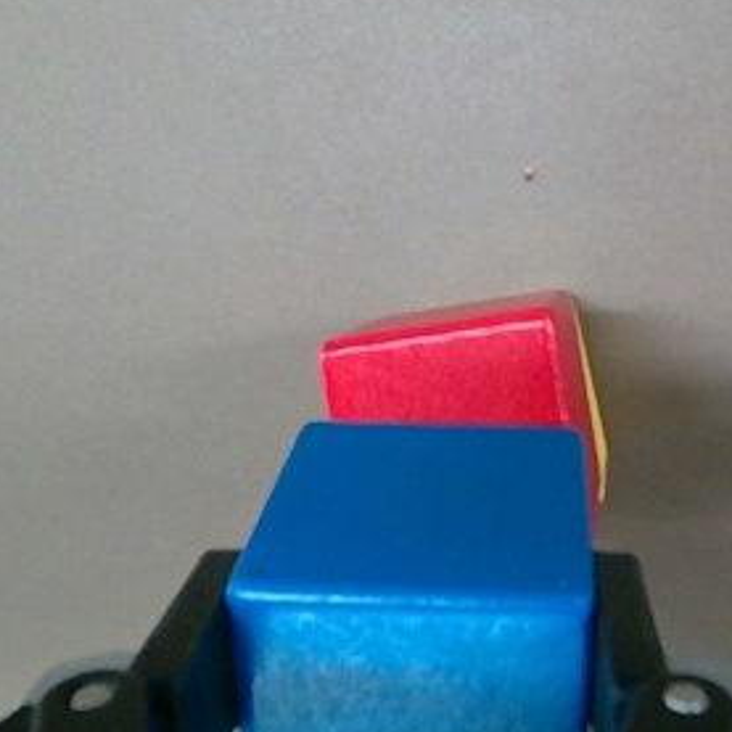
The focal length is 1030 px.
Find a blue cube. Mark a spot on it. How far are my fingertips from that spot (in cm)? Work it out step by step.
Where the fingertips would meet: pixel (425, 611), depth: about 16.4 cm
Blue cube: pixel (413, 640), depth: about 12.8 cm
Forward = object depth - fingertip depth = 12.8 - 16.4 = -3.6 cm
Right of the fingertips: about 0.1 cm
Down from the fingertips: about -0.9 cm
Straight-line distance = sqrt(forward^2 + right^2 + down^2) = sqrt((-3.6)^2 + 0.1^2 + (-0.9)^2) = 3.7 cm
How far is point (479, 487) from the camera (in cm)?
15.1
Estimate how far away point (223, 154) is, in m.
0.307
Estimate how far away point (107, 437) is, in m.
0.316
